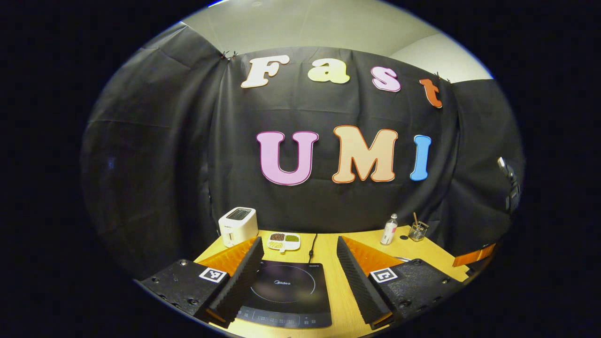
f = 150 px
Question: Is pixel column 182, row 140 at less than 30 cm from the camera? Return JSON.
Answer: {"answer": false}

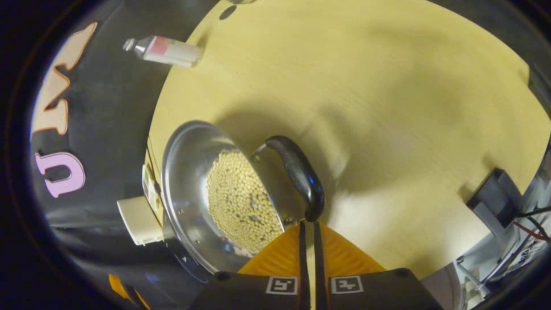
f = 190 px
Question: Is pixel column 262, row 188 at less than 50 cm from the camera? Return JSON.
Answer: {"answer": true}

